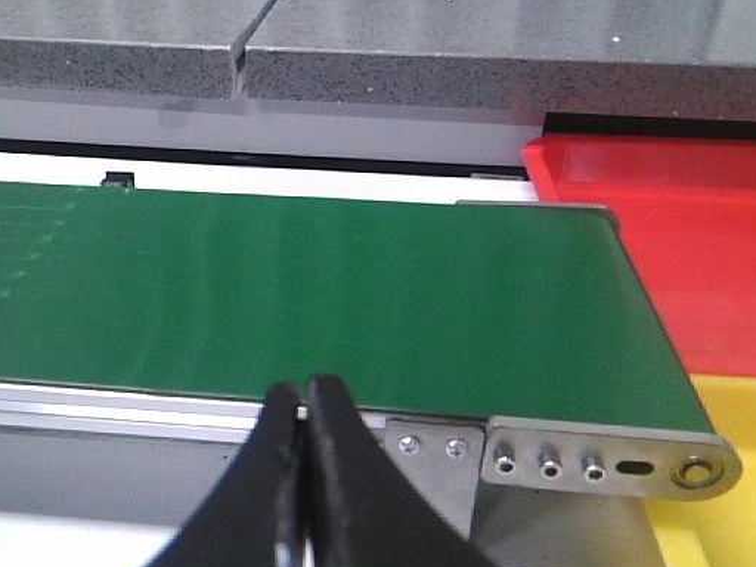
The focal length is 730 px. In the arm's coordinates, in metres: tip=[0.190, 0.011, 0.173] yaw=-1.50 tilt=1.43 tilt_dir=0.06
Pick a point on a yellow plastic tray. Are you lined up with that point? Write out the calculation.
Yellow plastic tray: pixel (730, 538)
Going straight down, the gripper lands: below the image
Gap right in the image ≈ 0.168 m
Gap up in the image ≈ 0.111 m
Image right, in the arm's axes = (cos(yaw), sin(yaw)) = (cos(-1.50), sin(-1.50)) = (0.071, -0.997)
Image up, in the arm's axes = (-sin(yaw), cos(yaw)) = (0.997, 0.071)
Move = gap right · image right + gap up · image up = 0.168 · (0.071, -0.997) + 0.111 · (0.997, 0.071) = (0.123, -0.160) m
Goal = tip + move = (0.190, 0.011) + (0.123, -0.160) = (0.313, -0.149) m
Distance to move = √(0.123² + (-0.160)²) = 0.202 m
Lined up (within 0.02 m)? 0.202 ≥ 0.02, so no
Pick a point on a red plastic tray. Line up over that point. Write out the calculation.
Red plastic tray: pixel (672, 228)
Going straight down, the gripper lands: below the image
Gap right in the image ≈ 0.246 m
Gap up in the image ≈ 0.343 m
Image right, in the arm's axes = (cos(yaw), sin(yaw)) = (cos(-1.50), sin(-1.50)) = (0.071, -0.997)
Image up, in the arm's axes = (-sin(yaw), cos(yaw)) = (0.997, 0.071)
Move = gap right · image right + gap up · image up = 0.246 · (0.071, -0.997) + 0.343 · (0.997, 0.071) = (0.359, -0.221) m
Goal = tip + move = (0.190, 0.011) + (0.359, -0.221) = (0.549, -0.210) m
Distance to move = √(0.359² + (-0.221)²) = 0.422 m
Lined up to begin with (within 0.02 m)? 0.422 ≥ 0.02, so no
